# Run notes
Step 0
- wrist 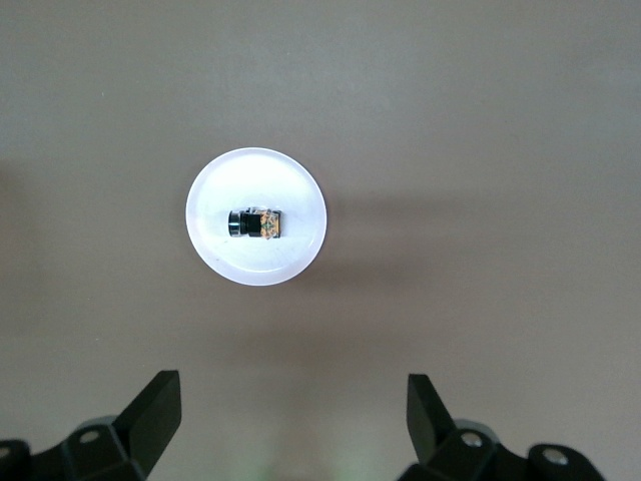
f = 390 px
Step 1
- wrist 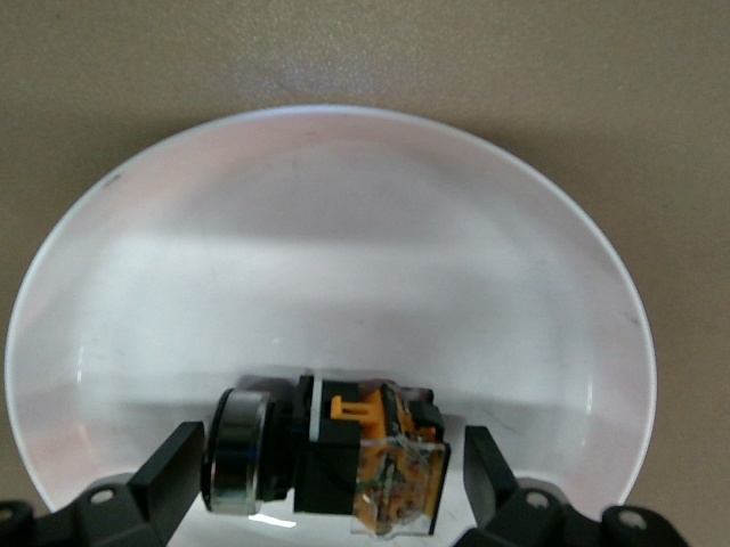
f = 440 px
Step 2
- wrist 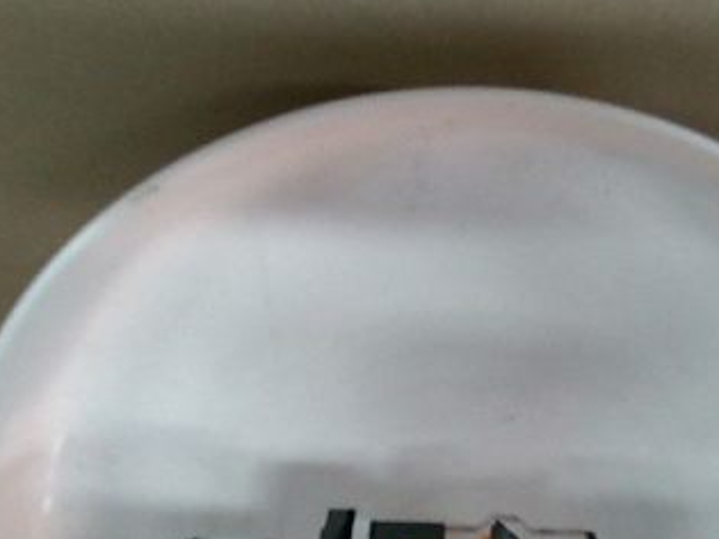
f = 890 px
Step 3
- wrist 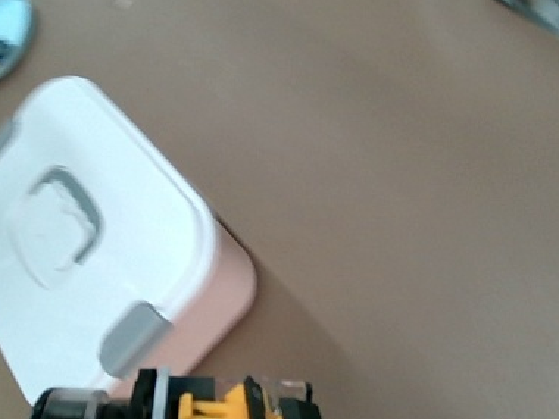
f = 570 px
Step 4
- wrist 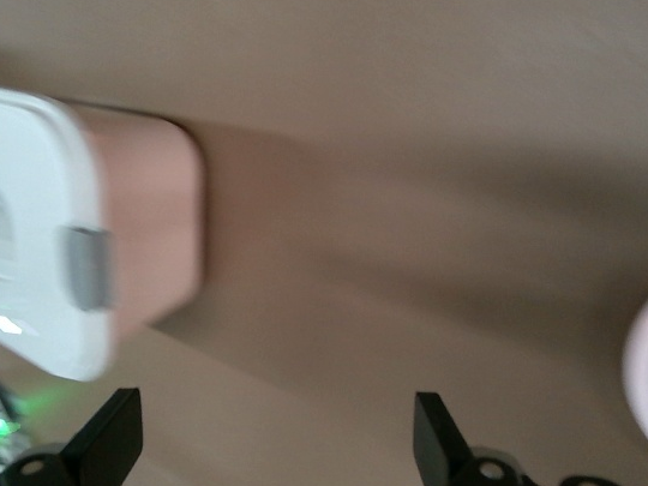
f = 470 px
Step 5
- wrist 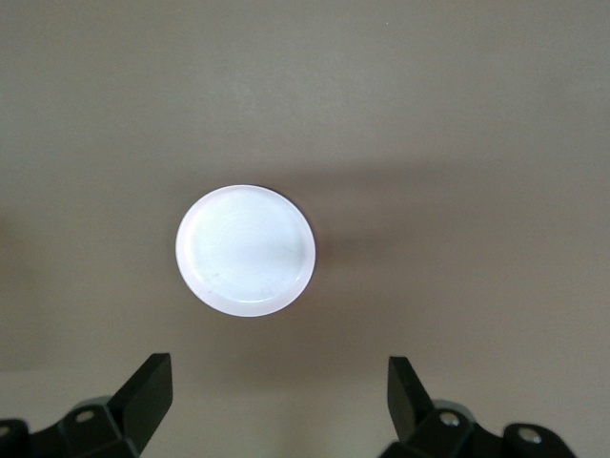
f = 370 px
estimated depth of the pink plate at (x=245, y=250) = 0.51 metres
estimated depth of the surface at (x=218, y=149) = 0.48 metres
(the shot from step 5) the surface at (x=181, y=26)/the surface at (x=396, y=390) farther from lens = the surface at (x=181, y=26)
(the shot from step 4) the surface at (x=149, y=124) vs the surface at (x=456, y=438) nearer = the surface at (x=456, y=438)
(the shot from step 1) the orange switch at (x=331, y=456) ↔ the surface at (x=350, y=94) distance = 0.10 metres
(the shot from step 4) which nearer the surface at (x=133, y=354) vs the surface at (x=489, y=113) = the surface at (x=489, y=113)
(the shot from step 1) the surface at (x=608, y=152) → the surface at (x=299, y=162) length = 0.09 metres
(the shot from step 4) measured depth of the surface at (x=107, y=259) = 0.35 metres
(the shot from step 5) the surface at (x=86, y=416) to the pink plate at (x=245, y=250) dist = 0.40 metres
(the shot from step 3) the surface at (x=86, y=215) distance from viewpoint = 0.52 metres
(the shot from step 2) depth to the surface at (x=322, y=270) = 0.16 metres
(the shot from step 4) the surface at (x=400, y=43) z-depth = 0.34 metres
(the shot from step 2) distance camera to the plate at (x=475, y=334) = 0.16 metres
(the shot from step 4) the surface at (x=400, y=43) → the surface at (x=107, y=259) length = 0.27 metres
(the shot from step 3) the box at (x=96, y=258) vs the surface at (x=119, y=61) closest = the box at (x=96, y=258)
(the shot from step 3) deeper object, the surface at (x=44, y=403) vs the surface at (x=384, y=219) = the surface at (x=384, y=219)
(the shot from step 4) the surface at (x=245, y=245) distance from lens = 0.46 metres
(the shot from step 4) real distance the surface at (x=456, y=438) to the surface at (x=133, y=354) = 0.56 metres
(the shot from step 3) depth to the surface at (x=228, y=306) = 0.54 metres
